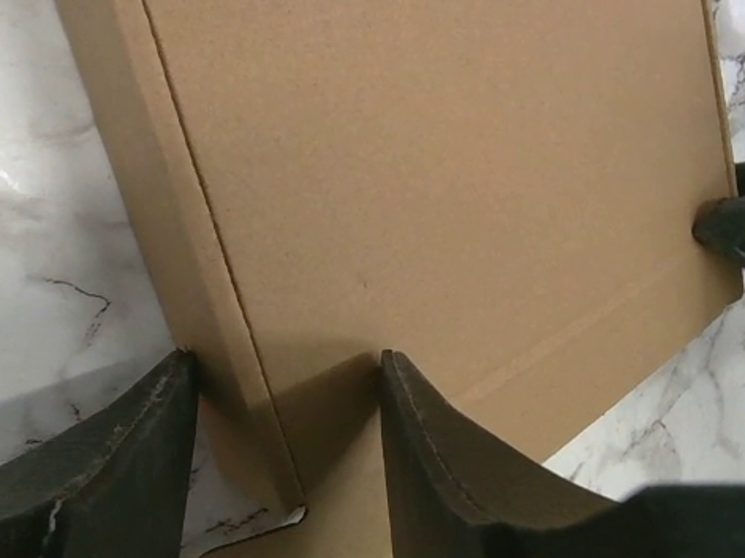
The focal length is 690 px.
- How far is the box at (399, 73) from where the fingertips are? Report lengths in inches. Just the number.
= 2.7
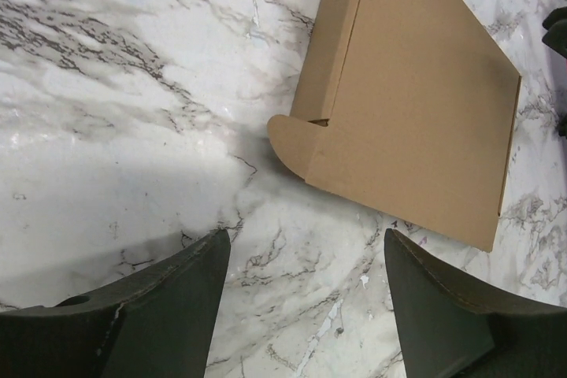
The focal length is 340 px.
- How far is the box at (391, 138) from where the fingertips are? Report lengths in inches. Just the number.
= 3.3
